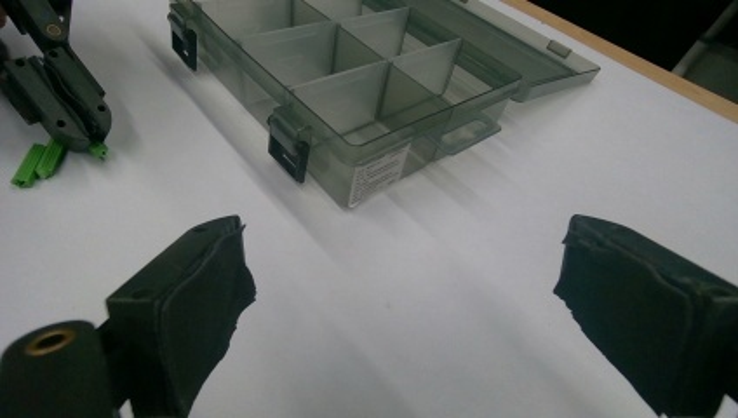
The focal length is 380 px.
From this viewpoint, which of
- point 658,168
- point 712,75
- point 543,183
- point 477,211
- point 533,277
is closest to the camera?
point 533,277

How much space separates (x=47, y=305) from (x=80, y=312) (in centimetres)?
1.2

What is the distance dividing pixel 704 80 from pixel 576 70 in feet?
4.767

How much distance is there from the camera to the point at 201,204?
0.178m

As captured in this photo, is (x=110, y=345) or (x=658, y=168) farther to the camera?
(x=658, y=168)

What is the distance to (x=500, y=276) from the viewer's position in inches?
7.02

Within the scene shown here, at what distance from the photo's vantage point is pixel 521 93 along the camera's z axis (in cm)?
23.8

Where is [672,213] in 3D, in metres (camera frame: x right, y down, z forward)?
(0.184, 0.003, 0.227)

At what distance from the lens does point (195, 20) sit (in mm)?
217

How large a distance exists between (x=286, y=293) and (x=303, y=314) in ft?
0.039

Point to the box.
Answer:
(348,70)

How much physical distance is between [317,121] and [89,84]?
0.116 meters

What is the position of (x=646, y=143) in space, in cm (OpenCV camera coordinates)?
(20.1, -4.7, 27.2)

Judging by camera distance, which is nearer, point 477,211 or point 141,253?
point 141,253

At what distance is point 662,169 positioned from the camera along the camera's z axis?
0.254m

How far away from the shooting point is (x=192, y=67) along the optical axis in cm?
23.7

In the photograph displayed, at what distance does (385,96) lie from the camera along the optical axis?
22.0 cm

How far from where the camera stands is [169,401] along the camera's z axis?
59mm
